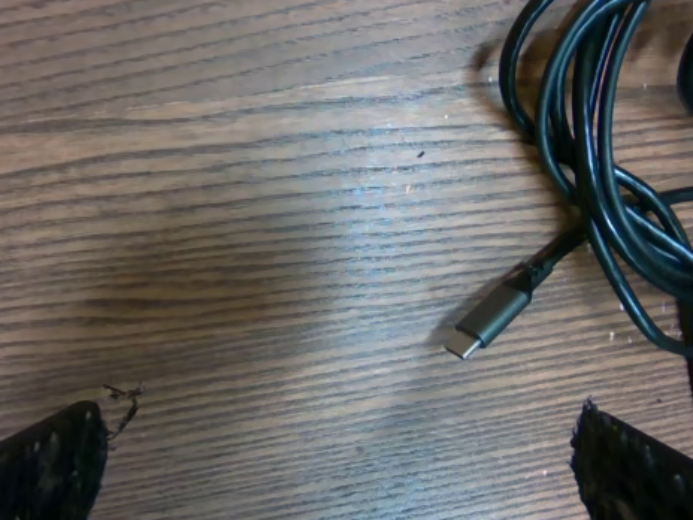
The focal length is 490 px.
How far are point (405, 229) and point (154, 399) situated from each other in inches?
3.67

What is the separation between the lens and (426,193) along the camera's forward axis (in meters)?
0.155

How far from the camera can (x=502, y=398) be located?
0.160 metres

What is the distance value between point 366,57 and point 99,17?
8.1 cm

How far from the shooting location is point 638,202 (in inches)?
6.36

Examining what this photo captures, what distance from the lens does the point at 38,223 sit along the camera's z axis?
0.466 feet

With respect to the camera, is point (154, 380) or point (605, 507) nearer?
point (605, 507)

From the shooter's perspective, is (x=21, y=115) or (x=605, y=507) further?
(x=21, y=115)

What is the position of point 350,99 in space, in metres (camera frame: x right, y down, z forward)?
(0.001, -0.050, 0.152)

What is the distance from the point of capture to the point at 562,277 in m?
0.161

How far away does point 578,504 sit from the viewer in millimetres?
164

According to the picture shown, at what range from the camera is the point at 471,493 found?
0.521 ft

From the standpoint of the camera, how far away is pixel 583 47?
0.141 meters

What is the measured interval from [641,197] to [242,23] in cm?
13.8

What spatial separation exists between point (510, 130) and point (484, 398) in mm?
88

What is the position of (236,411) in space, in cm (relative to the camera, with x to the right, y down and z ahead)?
(-3.4, 4.7, 15.0)

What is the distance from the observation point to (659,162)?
0.165 meters

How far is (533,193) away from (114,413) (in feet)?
0.488

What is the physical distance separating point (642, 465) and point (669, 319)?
4.49 inches

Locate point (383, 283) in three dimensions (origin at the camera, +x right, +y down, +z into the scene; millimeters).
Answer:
(12, 7, 154)
